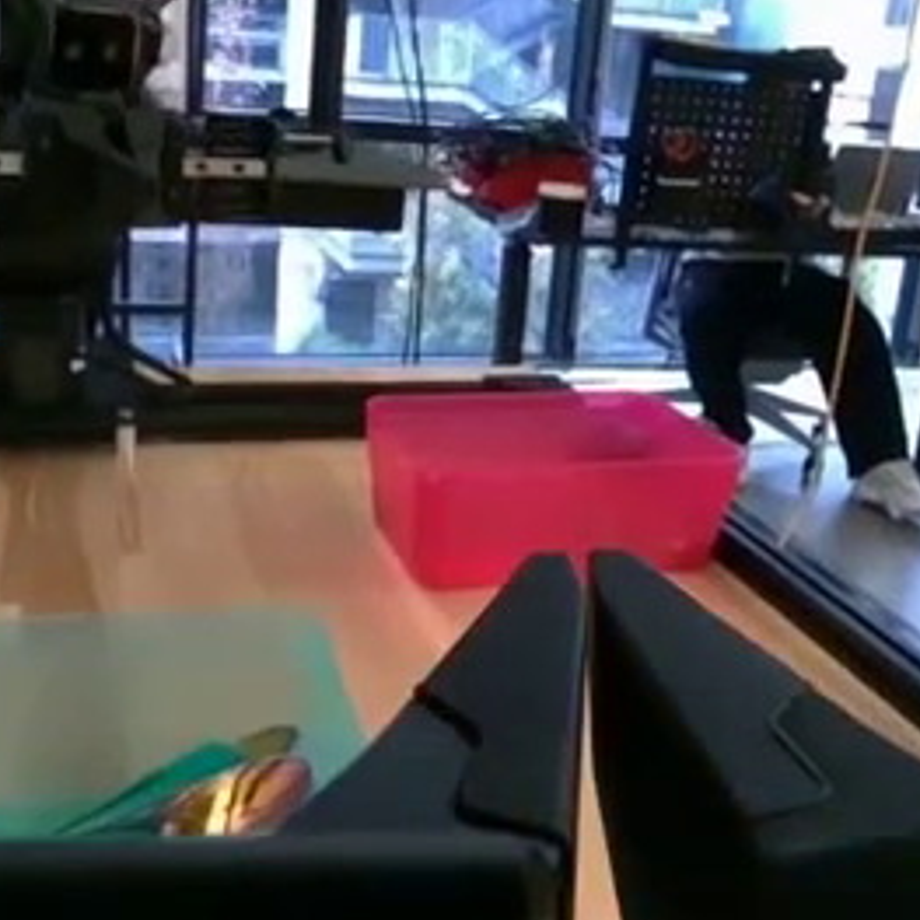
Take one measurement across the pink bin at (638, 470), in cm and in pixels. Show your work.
True size ≈ 19.5 cm
Edge pixels: (372, 489), (736, 489)
Size in the image = 736 - 372 = 364 px
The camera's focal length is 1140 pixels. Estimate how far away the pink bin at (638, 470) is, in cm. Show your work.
Depth = focal length × true size / size in the image = 1140 × 19.5 / 364 = 61.1 cm
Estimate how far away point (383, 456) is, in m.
0.615
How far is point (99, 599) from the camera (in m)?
0.529
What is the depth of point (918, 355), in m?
3.806
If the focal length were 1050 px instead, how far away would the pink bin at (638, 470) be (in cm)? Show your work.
Depth = focal length × true size / size in the image = 1050 × 19.5 / 364 = 56.2 cm
